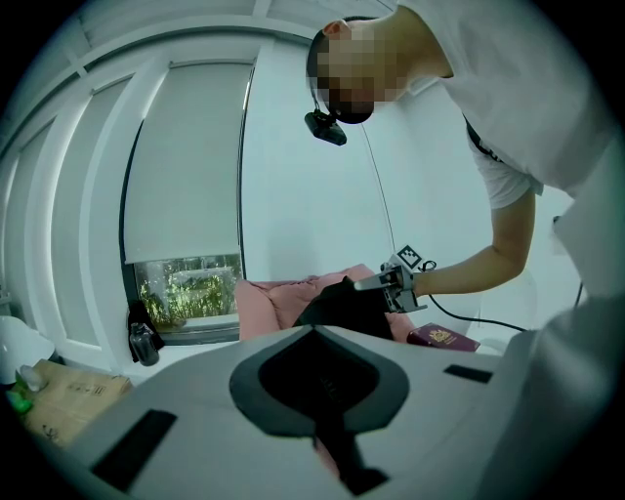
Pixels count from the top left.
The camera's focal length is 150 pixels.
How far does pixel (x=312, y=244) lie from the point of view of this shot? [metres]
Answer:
0.663 metres.
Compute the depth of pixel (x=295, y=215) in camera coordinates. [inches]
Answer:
24.8 inches.
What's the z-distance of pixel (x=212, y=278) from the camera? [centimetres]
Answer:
78.1 centimetres.
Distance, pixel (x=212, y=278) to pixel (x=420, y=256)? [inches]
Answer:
38.8 inches.
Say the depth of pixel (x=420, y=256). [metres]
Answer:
0.308 metres.
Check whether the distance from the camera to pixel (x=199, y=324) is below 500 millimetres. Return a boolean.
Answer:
False
